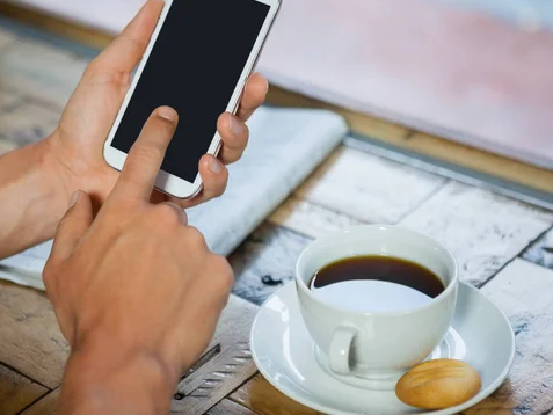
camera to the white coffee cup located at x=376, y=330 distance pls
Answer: Approximately 31.0 in
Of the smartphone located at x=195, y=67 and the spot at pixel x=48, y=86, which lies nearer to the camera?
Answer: The smartphone located at x=195, y=67
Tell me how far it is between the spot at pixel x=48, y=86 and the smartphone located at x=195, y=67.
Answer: Approximately 13.4 in
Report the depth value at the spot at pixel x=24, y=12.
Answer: Approximately 52.9 in
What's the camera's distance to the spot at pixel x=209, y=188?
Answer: Approximately 35.2 in
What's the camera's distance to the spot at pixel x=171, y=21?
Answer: Approximately 36.3 in
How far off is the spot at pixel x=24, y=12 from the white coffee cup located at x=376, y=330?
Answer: Approximately 25.9 in
